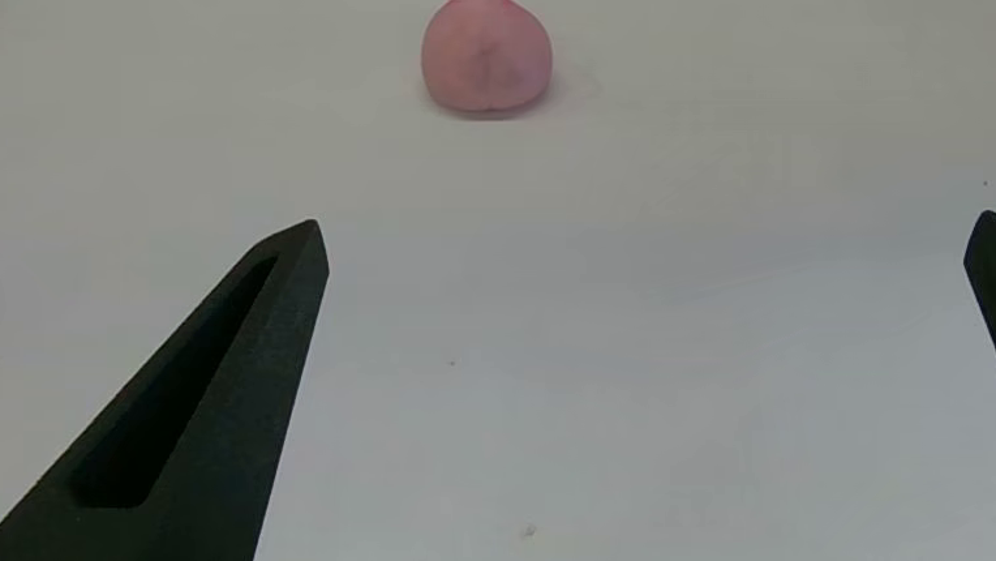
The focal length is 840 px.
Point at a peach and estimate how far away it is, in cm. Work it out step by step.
Position in the image: (485, 50)
Edges: (421, 50), (552, 50)
Size in the image = 552 - 421 = 131 px
True size ≈ 6.3 cm
Distance = focal length · true size / size in the image = 840 · 6.3 / 131 = 40.4 cm
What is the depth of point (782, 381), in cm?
29.8
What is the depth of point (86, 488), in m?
0.077
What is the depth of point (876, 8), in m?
0.478
